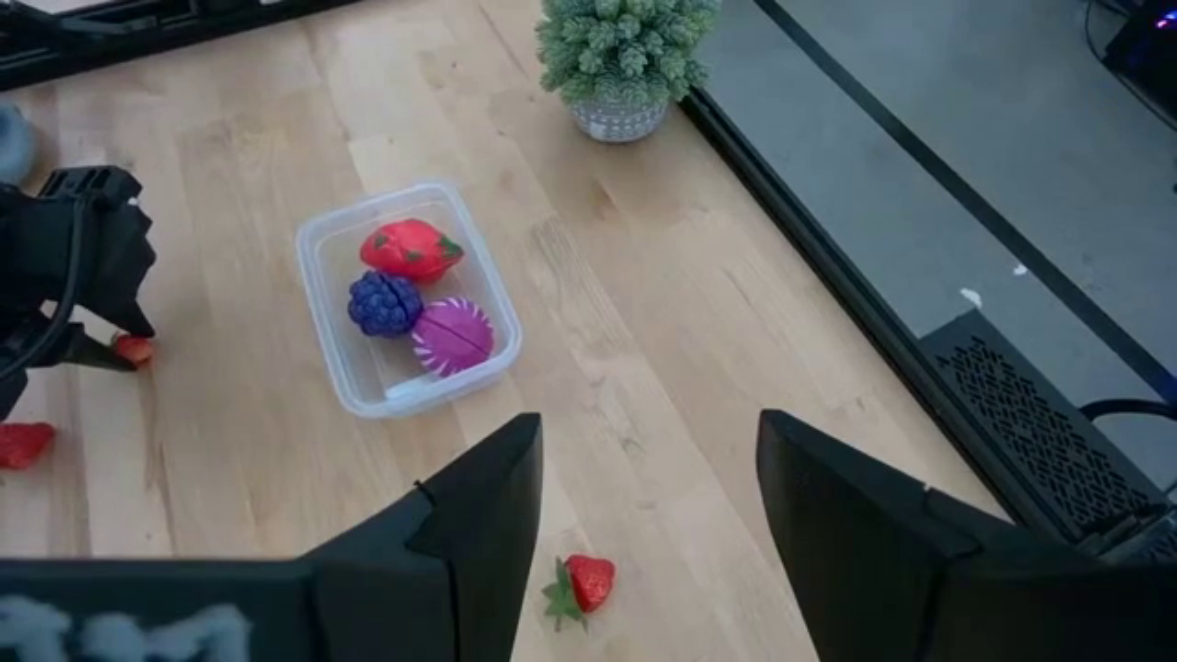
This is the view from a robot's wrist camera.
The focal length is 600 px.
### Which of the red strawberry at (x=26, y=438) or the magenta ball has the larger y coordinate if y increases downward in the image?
The red strawberry.

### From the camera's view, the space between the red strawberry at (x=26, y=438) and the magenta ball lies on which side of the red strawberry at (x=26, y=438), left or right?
Right.

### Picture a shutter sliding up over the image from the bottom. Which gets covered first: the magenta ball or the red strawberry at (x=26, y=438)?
The red strawberry.

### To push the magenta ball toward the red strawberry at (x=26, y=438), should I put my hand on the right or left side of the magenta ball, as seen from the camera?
Right.

